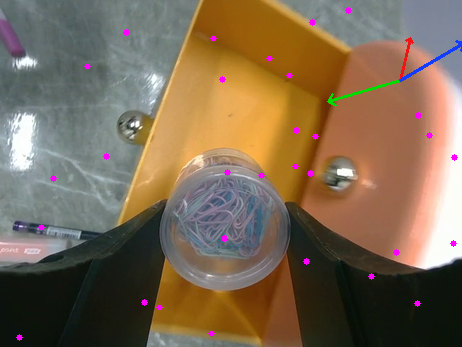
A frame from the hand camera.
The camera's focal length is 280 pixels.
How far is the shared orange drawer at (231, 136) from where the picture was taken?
approx. 0.251 metres
